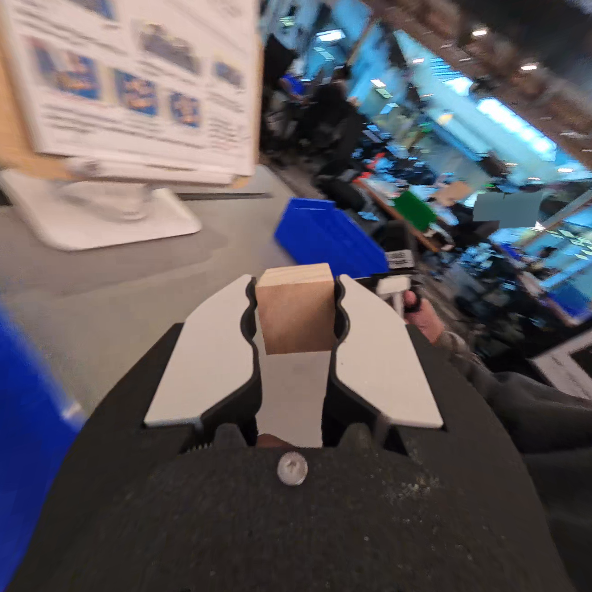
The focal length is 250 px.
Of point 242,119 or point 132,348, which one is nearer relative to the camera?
point 132,348

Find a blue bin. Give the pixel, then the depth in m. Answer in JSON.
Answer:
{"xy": [323, 237], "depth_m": 0.521}

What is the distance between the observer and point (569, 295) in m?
2.41

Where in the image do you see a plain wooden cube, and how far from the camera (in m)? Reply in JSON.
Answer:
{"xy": [296, 315], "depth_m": 0.124}

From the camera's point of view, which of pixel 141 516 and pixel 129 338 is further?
pixel 129 338

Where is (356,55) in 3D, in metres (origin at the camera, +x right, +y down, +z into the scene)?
(1.155, -4.610, 4.758)

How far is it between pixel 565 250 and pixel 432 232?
4875mm

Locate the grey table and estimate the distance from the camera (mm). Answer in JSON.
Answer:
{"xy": [128, 304], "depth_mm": 314}

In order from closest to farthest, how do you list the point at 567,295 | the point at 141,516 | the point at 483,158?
the point at 141,516, the point at 483,158, the point at 567,295

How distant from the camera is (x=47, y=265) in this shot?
293 mm

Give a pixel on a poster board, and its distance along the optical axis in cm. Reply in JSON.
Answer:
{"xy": [134, 86], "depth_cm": 26.1}

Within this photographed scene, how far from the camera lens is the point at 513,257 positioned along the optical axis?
13.975 feet

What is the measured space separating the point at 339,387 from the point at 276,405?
293 millimetres

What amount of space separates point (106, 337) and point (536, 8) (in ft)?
15.48

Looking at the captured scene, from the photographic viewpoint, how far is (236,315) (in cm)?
9.6

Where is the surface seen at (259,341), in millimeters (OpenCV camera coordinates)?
(-57, 71, 385)

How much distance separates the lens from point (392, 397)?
67 millimetres

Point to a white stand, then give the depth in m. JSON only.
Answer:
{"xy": [105, 211], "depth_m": 0.377}

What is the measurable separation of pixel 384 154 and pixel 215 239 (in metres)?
5.39

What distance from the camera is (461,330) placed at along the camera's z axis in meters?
2.95

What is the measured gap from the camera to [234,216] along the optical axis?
0.58m

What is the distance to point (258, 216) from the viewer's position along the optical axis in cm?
64.2
